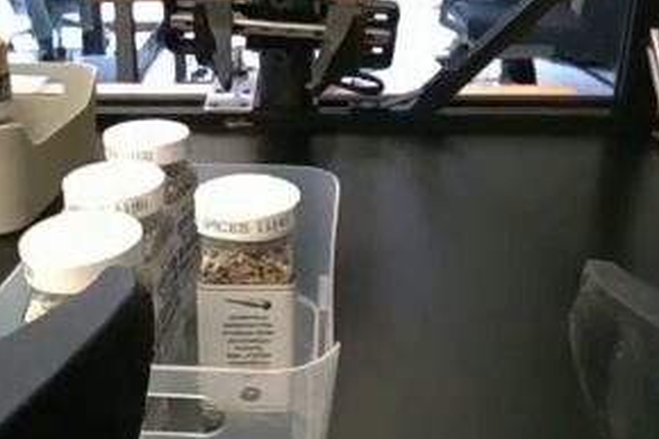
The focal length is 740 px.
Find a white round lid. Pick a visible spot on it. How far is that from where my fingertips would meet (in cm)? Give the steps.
Where the fingertips would meet: at (361, 305), depth ≈ 11.0 cm
White round lid: at (244, 201), depth ≈ 31.5 cm
Ahead = object depth − fingertip depth = 31.5 − 11.0 = 20.5 cm
Right of the fingertips ≈ -3.1 cm
Down from the fingertips ≈ -0.8 cm
Straight-line distance = √(ahead² + right² + down²) = √(20.5² + (-3.1)² + (-0.8)²) = 20.7 cm
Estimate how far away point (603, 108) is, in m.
0.743
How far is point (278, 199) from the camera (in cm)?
31.6
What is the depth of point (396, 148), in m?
0.669
